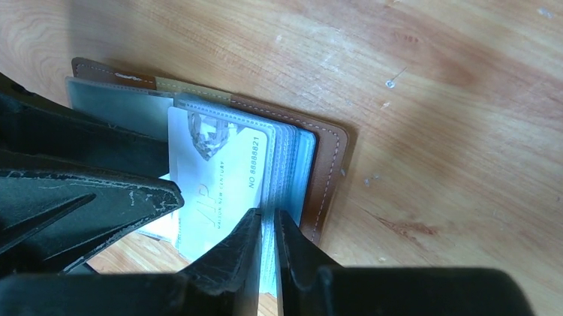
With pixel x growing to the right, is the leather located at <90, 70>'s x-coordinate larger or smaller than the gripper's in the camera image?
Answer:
Smaller
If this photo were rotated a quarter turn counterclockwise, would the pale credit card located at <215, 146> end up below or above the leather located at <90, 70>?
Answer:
Above
